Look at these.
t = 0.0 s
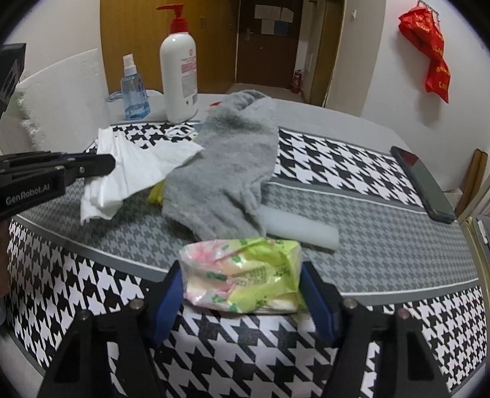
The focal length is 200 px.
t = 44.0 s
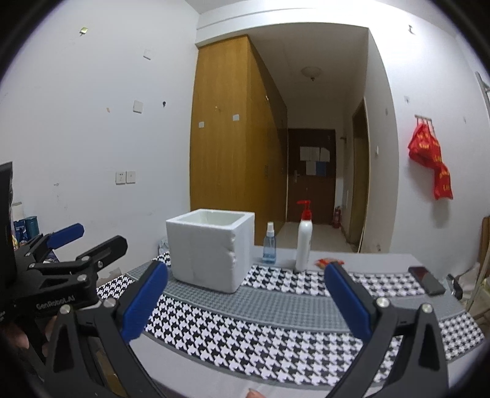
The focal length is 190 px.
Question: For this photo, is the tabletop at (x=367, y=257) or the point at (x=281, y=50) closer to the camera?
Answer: the tabletop at (x=367, y=257)

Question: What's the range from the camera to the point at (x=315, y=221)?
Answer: about 387.0 centimeters

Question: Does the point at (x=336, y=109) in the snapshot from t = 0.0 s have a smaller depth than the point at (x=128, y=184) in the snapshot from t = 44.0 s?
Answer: no

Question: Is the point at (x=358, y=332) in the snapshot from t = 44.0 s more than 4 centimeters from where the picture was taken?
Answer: yes

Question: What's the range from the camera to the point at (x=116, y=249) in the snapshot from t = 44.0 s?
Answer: about 13.1 centimeters

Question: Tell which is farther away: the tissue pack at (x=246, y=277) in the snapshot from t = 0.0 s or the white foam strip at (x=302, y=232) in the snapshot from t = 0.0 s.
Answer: the white foam strip

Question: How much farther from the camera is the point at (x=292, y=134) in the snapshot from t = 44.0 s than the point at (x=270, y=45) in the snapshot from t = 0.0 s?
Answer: 106.3 centimeters

